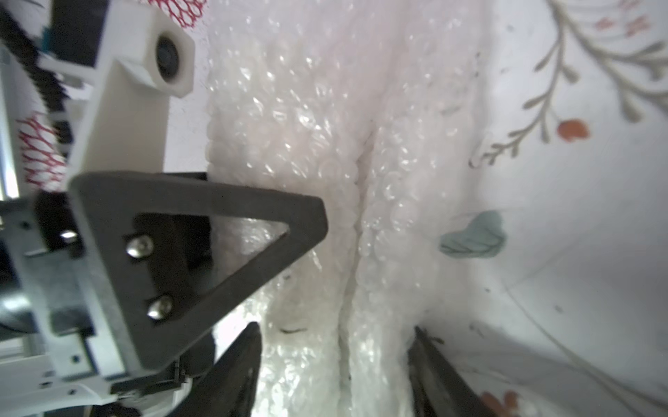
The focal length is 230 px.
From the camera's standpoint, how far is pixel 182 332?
0.082 m

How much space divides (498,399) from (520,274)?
0.037 meters

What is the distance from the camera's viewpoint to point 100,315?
0.074 m

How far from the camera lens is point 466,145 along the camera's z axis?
83 mm

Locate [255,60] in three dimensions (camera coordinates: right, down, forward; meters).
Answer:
(-0.028, -0.049, 0.085)

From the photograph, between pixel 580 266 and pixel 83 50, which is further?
pixel 83 50

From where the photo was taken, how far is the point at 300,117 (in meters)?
0.090

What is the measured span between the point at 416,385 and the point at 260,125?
0.104 m

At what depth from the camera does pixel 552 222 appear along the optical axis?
0.063 metres

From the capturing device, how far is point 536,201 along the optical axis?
2.58 inches

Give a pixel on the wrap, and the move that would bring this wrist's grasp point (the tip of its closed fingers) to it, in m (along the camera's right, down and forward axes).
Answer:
[307,144], offset (-0.010, -0.073, -0.003)

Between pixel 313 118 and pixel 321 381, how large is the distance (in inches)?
4.10

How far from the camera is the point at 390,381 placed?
0.093 m

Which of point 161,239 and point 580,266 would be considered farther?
point 161,239

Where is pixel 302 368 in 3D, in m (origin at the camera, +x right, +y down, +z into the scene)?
(-0.012, 0.066, 0.100)

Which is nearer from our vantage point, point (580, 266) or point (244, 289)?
point (580, 266)

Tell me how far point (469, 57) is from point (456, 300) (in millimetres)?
81

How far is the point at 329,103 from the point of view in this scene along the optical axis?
0.089 meters
